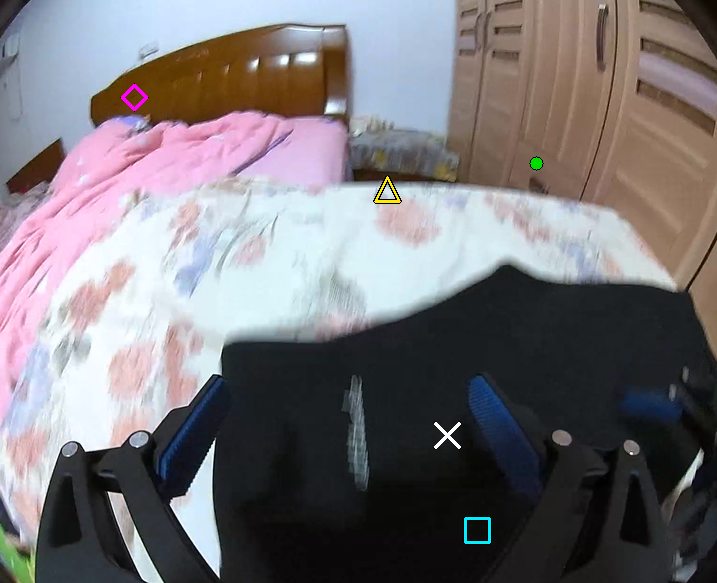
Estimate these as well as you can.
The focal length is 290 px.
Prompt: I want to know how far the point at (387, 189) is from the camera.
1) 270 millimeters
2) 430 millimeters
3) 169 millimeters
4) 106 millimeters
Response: 2) 430 millimeters

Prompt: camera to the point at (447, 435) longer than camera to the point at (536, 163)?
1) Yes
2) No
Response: 2) No

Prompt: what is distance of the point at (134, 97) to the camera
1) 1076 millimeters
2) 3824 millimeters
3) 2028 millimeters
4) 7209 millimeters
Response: 1) 1076 millimeters

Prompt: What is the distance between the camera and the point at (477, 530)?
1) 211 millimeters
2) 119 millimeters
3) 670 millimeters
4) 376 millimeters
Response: 2) 119 millimeters

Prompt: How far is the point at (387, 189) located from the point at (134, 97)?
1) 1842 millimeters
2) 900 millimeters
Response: 1) 1842 millimeters

